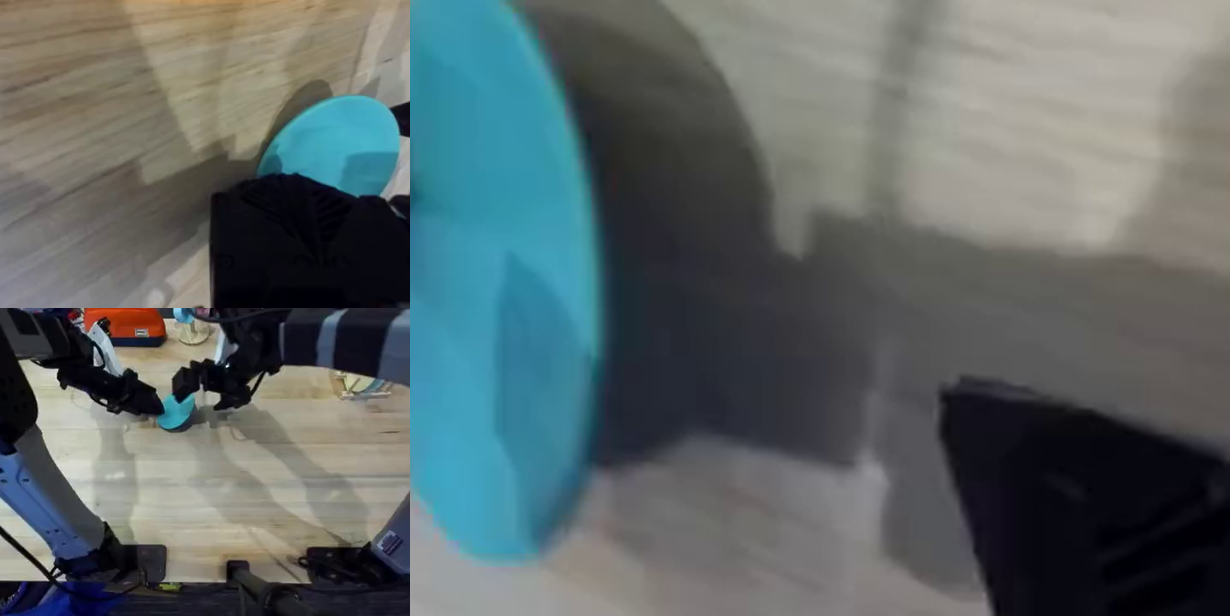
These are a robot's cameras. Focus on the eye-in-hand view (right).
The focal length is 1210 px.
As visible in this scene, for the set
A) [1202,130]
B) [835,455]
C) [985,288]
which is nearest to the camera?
[1202,130]

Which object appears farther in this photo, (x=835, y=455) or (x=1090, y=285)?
(x=835, y=455)

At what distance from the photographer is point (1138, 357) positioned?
0.214m

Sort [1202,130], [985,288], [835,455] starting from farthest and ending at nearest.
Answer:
[835,455], [985,288], [1202,130]

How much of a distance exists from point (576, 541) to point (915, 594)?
3.32 inches

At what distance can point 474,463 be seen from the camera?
0.242m

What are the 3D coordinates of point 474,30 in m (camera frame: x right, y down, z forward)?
(-0.065, -0.052, 0.221)

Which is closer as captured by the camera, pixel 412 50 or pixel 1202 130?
pixel 1202 130

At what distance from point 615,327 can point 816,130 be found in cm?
6.6

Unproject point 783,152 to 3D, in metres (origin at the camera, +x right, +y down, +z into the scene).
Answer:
(-0.007, -0.029, 0.229)

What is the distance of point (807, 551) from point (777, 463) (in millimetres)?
21

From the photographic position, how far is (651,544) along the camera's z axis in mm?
272

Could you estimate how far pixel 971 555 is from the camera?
0.239 m

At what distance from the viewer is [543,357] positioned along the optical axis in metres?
0.218

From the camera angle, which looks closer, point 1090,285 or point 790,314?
point 1090,285

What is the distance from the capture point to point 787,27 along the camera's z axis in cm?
22.1

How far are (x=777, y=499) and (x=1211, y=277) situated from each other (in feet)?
0.319

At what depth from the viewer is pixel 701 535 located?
265mm

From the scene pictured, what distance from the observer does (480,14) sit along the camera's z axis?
0.218m

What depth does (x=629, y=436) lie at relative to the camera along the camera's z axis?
0.265 meters

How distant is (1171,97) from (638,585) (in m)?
0.158

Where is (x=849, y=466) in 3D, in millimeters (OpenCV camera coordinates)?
(5, 32, 244)
